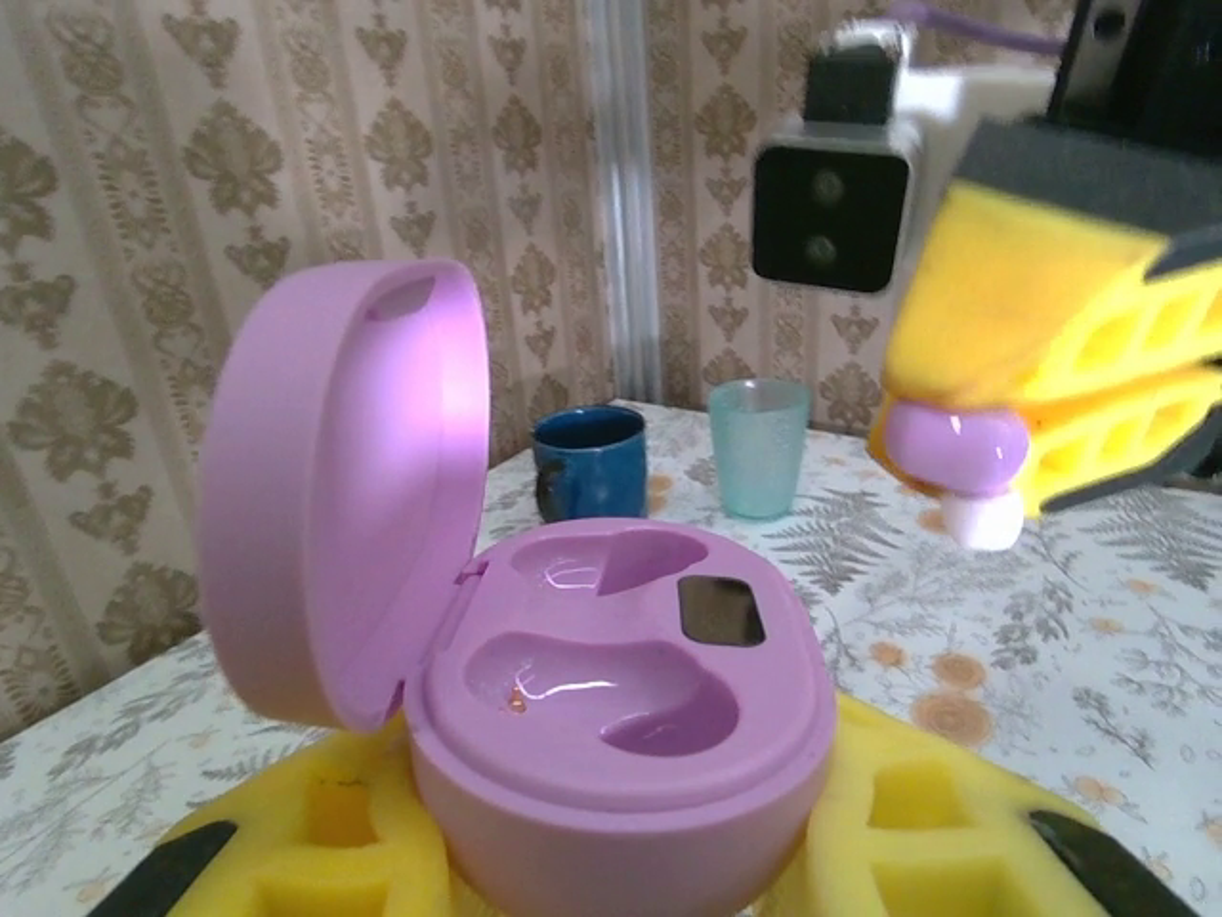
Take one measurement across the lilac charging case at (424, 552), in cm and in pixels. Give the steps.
Real span ≈ 5.7 cm
Edges: (227, 363), (769, 882)
Span in the image = sqrt((769 - 227)^2 + (882 - 363)^2) = 750 px
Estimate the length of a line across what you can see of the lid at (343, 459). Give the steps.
Real span ≈ 3.6 cm
Edges: (337, 724), (349, 262)
Span in the image = sqrt((349 - 337)^2 + (724 - 262)^2) = 462 px
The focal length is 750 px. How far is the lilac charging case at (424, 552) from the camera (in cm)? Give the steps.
Depth = focal length * real span / span in the image = 750 * 5.7 / 750 = 5.7 cm
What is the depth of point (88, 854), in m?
0.35
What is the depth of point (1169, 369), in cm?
12.6
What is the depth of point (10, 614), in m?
0.43
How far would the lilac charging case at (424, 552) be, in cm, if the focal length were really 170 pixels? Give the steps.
Depth = focal length * real span / span in the image = 170 * 5.7 / 750 = 1.3 cm
